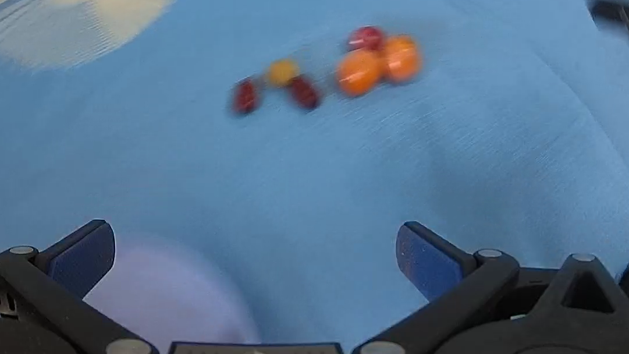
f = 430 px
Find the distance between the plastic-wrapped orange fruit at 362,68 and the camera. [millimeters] About 360 mm.
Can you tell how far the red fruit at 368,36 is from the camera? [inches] It's roughly 15.1 in from the lens.
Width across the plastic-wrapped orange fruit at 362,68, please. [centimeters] Something like 4.5 cm.
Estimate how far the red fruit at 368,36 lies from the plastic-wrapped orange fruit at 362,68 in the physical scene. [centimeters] I'd say 4.1 cm.
